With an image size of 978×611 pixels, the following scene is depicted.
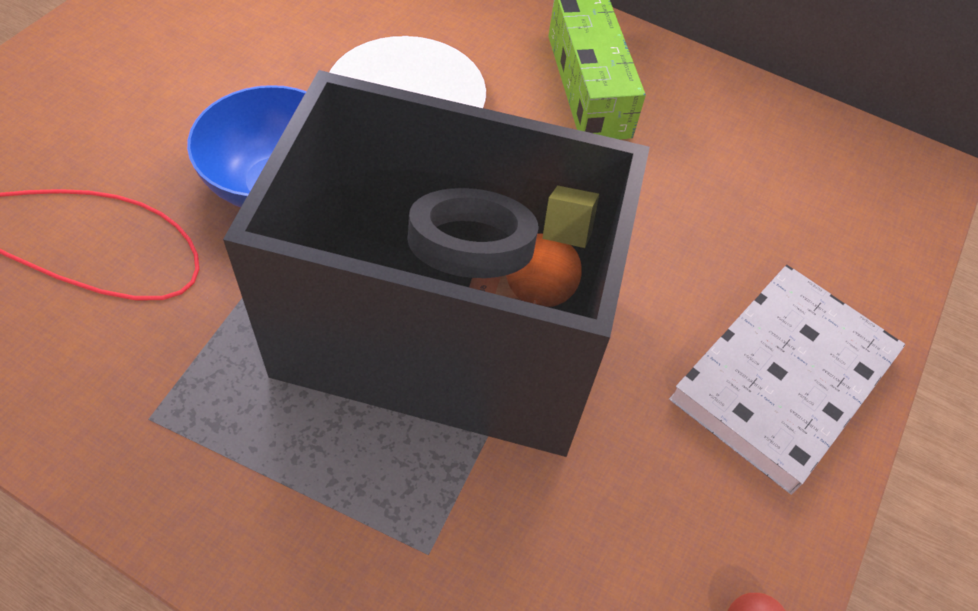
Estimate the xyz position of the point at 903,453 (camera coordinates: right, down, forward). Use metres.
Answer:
(0.857, 0.306, 1.706)

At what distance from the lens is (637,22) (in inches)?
45.30

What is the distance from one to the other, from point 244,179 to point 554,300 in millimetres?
417

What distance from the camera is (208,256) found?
0.885 m

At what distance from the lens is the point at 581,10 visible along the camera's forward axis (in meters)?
1.042

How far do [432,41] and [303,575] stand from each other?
0.680 metres

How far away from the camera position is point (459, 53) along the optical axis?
1056mm

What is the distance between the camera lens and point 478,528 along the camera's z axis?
741mm

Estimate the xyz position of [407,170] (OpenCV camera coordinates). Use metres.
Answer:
(-0.078, -0.130, 0.796)

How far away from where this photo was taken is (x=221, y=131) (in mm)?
935

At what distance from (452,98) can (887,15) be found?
52.7 centimetres

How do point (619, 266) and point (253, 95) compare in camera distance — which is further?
point (253, 95)

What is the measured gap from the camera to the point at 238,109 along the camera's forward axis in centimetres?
93.9

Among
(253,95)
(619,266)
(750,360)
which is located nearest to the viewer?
(619,266)

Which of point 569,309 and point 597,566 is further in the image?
point 569,309

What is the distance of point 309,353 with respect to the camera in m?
0.744

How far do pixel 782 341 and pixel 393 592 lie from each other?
0.454 m
